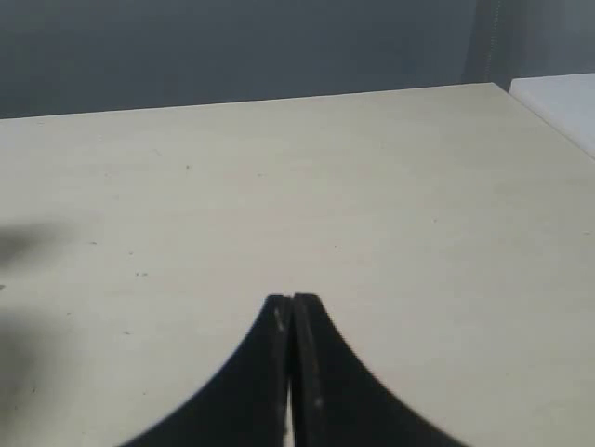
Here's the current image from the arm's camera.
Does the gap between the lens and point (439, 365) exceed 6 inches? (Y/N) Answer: Y
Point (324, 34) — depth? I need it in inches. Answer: 34.9 inches
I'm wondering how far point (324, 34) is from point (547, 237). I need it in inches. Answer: 24.5 inches
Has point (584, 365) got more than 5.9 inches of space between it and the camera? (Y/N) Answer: Y
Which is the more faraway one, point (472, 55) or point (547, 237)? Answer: point (472, 55)
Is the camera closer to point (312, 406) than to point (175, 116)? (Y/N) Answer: Y
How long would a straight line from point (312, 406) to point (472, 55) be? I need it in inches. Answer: 40.8 inches
